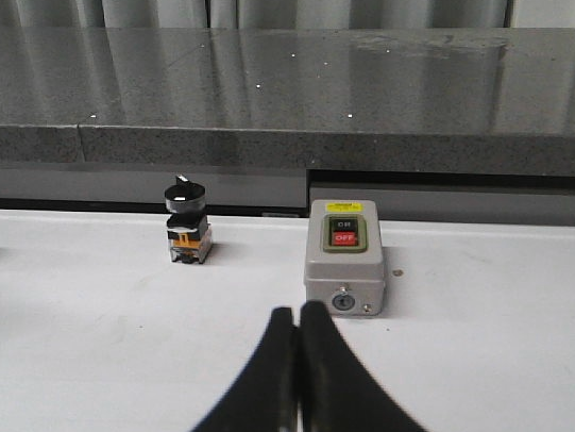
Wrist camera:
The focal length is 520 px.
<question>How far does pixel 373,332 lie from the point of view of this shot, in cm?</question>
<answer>38.2 cm</answer>
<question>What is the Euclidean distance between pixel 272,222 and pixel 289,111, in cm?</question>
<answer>11.9 cm</answer>
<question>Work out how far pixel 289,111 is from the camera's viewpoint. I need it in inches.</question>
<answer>21.5 in</answer>
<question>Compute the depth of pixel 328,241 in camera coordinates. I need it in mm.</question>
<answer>397 mm</answer>
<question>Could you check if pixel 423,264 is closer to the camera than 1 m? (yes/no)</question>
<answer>yes</answer>
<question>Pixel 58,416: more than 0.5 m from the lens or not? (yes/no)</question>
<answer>no</answer>
